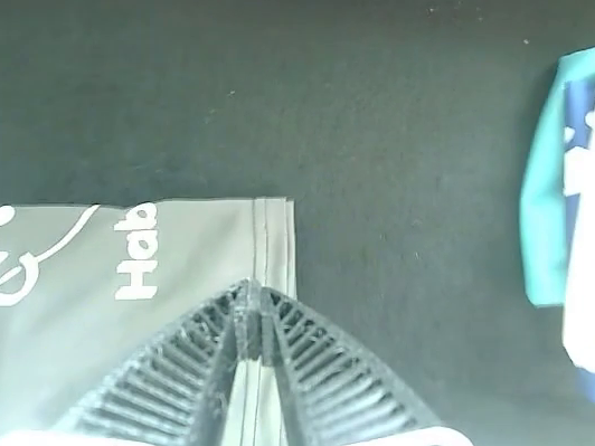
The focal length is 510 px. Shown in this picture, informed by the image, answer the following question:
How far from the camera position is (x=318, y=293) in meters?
0.287

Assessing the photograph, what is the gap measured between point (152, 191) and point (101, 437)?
0.227 metres

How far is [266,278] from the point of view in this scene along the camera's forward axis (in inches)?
11.07

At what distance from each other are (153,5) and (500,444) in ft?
1.046

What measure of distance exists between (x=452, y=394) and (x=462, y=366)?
0.016 meters

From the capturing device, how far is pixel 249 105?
0.297m

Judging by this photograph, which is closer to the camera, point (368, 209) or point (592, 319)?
point (592, 319)

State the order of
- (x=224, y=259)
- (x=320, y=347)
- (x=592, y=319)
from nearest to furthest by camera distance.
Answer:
1. (x=320, y=347)
2. (x=592, y=319)
3. (x=224, y=259)

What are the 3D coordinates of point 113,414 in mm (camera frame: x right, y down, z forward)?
(-31, 32, 85)

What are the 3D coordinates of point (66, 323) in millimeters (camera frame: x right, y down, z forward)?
(-127, 55, 275)

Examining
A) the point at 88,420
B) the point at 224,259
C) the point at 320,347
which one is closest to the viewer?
the point at 88,420

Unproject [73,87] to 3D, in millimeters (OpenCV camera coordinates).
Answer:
(-136, -82, 302)

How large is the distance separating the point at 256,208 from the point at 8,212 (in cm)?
14.5

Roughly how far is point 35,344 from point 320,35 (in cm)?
23.9

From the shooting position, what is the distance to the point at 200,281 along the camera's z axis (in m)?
0.279

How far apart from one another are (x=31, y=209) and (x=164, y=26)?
135mm

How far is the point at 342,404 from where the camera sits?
0.091 m

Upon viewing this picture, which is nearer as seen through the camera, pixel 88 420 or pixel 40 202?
pixel 88 420

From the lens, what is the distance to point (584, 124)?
0.851 ft

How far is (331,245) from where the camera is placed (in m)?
0.289

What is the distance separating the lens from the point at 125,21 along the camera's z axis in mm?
305

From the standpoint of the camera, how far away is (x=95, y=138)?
29.9cm

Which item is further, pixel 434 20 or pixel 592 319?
pixel 434 20
